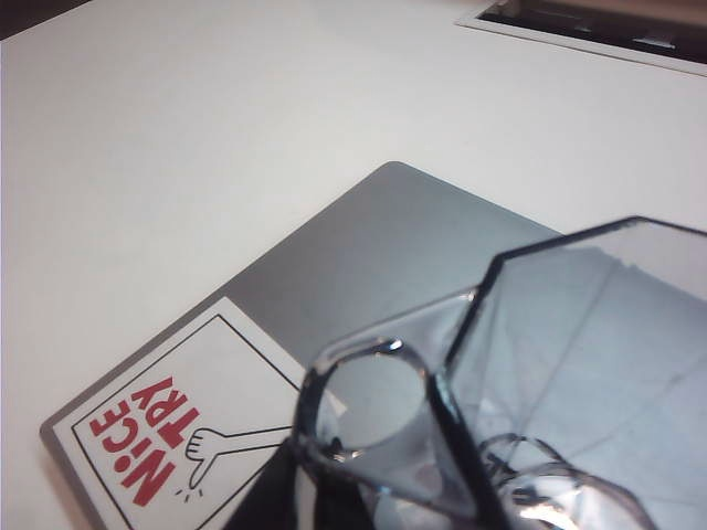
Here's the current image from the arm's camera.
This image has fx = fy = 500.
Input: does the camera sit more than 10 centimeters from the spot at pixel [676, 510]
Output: Yep
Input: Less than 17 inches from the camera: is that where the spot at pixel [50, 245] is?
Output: Yep
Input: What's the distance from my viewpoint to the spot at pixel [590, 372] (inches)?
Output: 7
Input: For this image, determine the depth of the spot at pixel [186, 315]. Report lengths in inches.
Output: 10
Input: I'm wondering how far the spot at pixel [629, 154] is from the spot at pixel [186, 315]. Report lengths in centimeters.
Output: 27
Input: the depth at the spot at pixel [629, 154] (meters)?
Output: 0.30
